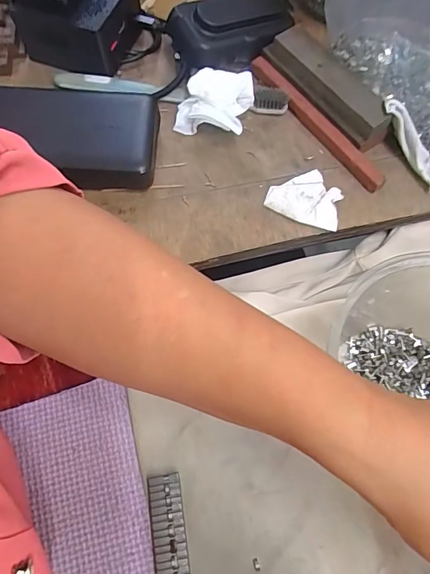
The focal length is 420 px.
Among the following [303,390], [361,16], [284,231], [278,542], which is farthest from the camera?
[361,16]

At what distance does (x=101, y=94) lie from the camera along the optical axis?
1.030 feet

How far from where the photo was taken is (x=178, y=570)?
23.9cm

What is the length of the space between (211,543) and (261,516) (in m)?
0.034

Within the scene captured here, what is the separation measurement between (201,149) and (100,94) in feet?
0.275

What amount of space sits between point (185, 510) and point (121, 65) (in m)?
0.338

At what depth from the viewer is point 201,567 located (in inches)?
9.76

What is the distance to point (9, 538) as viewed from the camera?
0.188 metres

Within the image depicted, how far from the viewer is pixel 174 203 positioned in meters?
0.311

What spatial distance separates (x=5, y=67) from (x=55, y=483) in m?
0.319

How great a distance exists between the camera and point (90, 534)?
254 millimetres

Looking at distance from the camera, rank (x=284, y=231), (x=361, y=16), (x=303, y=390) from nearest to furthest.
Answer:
1. (x=303, y=390)
2. (x=284, y=231)
3. (x=361, y=16)

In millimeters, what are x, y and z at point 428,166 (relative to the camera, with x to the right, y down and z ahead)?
(158, -89, 314)

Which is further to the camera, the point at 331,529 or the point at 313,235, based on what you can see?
the point at 313,235

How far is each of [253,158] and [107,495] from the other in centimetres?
25.5

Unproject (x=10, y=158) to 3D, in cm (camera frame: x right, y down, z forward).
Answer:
(-8.4, -5.3, 17.5)

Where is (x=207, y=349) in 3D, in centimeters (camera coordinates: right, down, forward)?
(-0.3, 2.3, 15.8)

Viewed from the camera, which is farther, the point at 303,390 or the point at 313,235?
the point at 313,235

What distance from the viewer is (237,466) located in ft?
0.873

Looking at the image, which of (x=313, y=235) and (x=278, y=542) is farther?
(x=313, y=235)

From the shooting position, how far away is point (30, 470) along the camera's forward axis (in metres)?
0.266

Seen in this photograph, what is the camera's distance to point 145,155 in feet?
0.980

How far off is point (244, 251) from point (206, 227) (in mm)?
32
